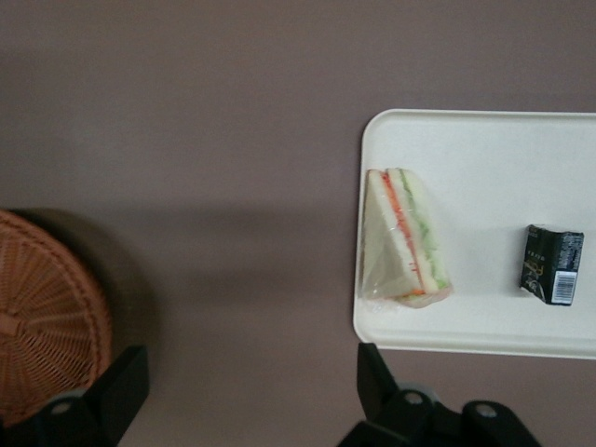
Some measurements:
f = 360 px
Input: Between point x=307, y=220 and point x=440, y=224, what's the distance?
1. 15 cm
2. 32 cm
Output: 1.
Input: the depth at point x=20, y=223?
1. 37 cm
2. 68 cm
3. 125 cm
Output: 1.
Input: Quick one: depth of point x=68, y=319?
1. 91 cm
2. 43 cm
3. 62 cm
Output: 2.
Input: At what distance from the camera does point x=178, y=253 appear?
1. 21 cm
2. 15 cm
3. 43 cm
4. 30 cm
Output: 3.
Input: I need to know if point x=449, y=101 is closer than 79 cm to the camera.
1. No
2. Yes
Output: 2.
Input: Estimate how far point x=68, y=319 lies from point x=563, y=386 in the physical scene.
1. 59 cm
2. 246 cm
3. 120 cm
Output: 1.
Input: Is point x=563, y=386 in excess of 20 cm from the lens?
1. Yes
2. No
Output: 1.
Input: Tell me the distance from the camera to point x=307, y=220.
1. 63 cm
2. 41 cm
Output: 2.
